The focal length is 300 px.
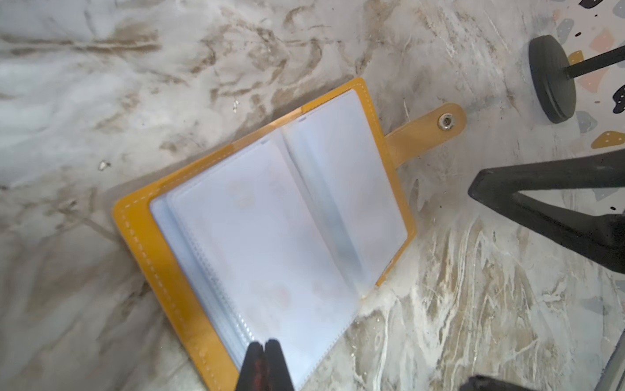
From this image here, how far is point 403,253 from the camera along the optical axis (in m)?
0.21

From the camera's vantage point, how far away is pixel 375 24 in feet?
0.74

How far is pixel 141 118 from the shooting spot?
11.0cm

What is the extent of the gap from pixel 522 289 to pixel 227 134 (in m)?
0.32

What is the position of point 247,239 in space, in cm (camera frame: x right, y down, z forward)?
(-2.8, 1.7, 12.2)

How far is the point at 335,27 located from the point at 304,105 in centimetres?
7.2

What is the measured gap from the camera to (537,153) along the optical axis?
16.16 inches

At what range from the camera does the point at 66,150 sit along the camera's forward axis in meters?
0.09

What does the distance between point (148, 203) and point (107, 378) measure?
0.06 m

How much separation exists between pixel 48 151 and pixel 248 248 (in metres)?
0.08

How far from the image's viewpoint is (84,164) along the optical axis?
9.5cm

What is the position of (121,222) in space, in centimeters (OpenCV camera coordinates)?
(-6.7, 0.9, 9.5)

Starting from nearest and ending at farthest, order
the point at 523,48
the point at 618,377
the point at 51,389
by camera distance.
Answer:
the point at 51,389 < the point at 523,48 < the point at 618,377

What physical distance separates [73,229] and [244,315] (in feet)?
0.23

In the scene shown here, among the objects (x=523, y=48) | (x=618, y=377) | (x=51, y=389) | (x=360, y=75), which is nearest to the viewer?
(x=51, y=389)

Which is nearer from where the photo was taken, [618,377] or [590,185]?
[590,185]

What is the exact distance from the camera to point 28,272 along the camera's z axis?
0.267ft

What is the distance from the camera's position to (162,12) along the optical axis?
0.12 metres

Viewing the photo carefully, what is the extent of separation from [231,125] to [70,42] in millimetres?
68

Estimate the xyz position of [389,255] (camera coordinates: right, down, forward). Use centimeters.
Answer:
(4.3, 3.3, 18.9)

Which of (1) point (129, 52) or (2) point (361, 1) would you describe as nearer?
(1) point (129, 52)

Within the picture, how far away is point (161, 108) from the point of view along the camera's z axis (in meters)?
0.12

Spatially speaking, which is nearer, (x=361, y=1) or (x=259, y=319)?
(x=259, y=319)
